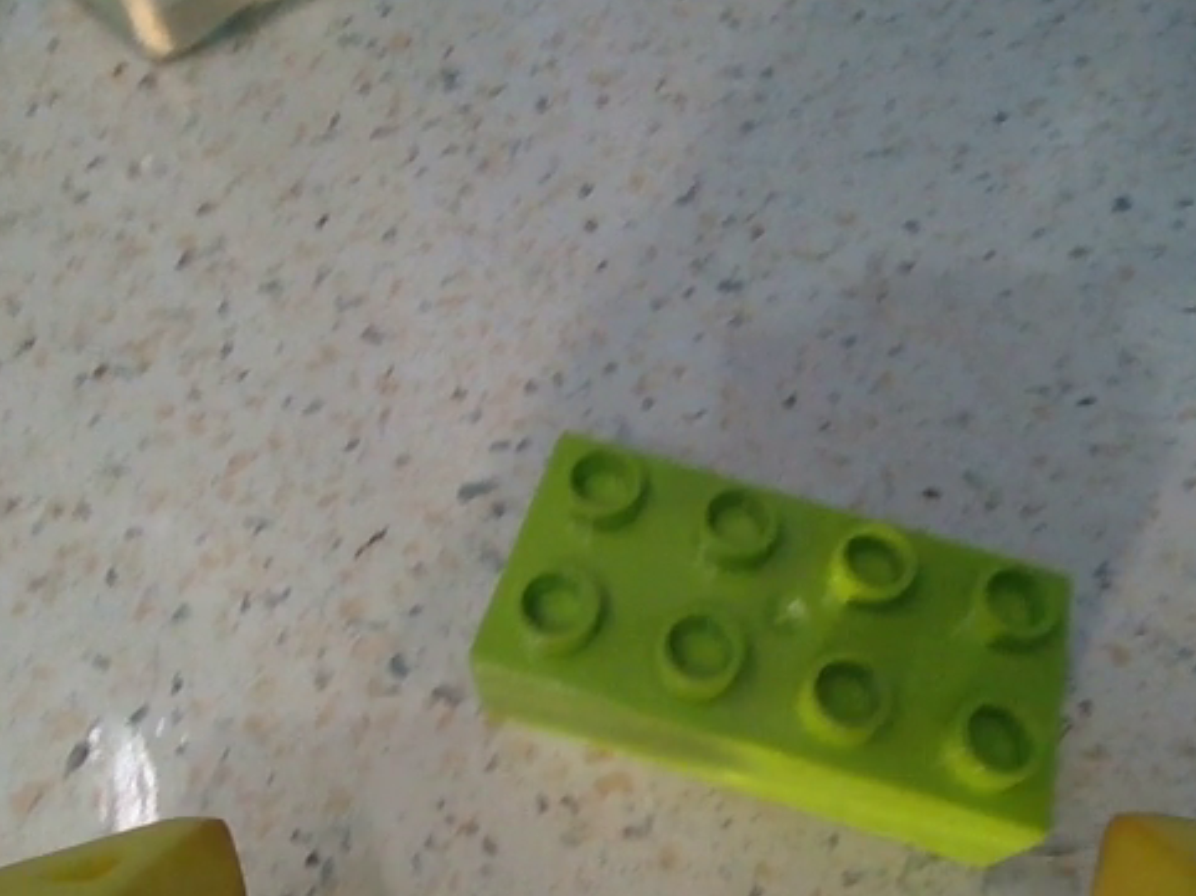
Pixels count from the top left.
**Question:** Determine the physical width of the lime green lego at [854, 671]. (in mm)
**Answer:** 34

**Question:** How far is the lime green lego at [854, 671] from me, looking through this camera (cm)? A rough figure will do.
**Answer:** 10

